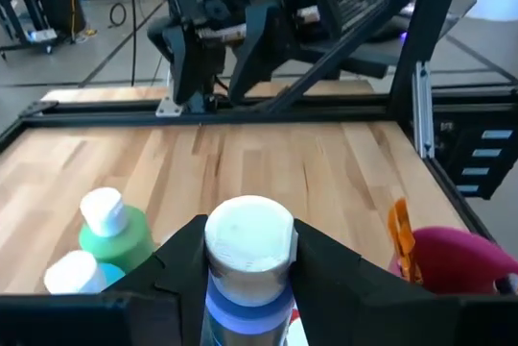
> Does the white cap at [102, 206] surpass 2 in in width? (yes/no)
no
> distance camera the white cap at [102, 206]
about 0.203 m
